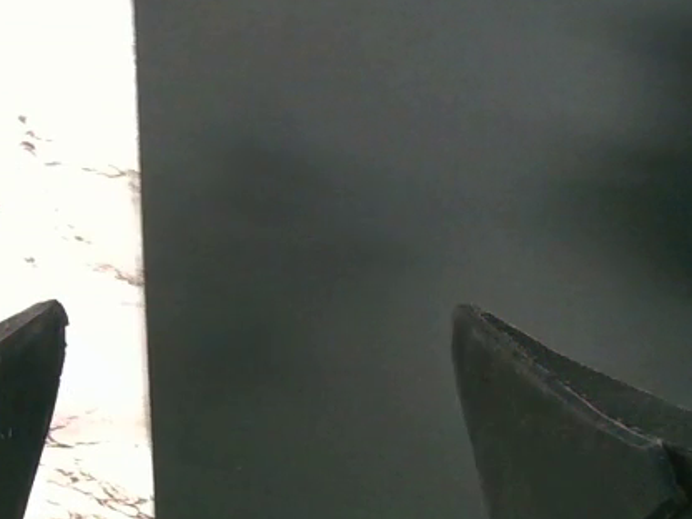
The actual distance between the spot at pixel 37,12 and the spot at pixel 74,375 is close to 140 millimetres.
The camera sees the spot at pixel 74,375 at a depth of 255 millimetres.
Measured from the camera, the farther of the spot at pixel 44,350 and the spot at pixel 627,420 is the spot at pixel 44,350.
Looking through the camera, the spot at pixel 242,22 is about 243 millimetres away.
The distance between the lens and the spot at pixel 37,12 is 225 millimetres.
